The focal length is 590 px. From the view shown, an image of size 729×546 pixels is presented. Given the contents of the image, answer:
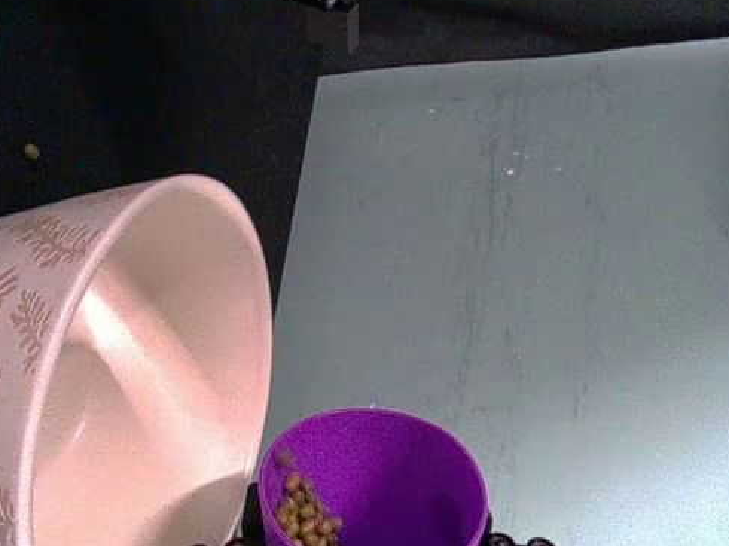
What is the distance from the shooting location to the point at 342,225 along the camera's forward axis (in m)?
0.80

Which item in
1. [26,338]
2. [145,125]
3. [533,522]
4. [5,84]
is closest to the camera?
[26,338]

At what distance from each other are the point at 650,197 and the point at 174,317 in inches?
27.03

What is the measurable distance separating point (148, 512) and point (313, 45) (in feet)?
1.33

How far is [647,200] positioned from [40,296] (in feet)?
2.50

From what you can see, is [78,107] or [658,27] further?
[658,27]

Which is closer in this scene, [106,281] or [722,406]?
[106,281]

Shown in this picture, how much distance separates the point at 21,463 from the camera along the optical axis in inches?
4.04

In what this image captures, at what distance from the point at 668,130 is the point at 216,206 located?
74.9cm

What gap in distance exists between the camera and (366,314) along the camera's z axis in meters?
0.76

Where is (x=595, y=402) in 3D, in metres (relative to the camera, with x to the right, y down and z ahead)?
(0.266, 0.150, 0.690)

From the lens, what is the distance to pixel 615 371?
69.7cm

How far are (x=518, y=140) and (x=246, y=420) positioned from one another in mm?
662

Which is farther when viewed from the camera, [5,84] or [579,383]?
[579,383]

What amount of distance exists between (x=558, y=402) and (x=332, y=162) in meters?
0.43

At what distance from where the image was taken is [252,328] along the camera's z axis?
223mm

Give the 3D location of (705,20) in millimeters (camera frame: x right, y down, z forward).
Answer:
(393, -292, 709)

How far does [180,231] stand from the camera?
18.6cm

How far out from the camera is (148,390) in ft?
0.74

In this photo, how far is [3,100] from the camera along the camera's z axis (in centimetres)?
18.4

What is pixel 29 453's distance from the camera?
103 mm

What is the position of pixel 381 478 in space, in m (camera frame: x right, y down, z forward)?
(0.005, 0.057, 0.161)

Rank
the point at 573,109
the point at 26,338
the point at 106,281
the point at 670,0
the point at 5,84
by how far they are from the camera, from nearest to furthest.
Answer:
the point at 26,338
the point at 5,84
the point at 106,281
the point at 670,0
the point at 573,109
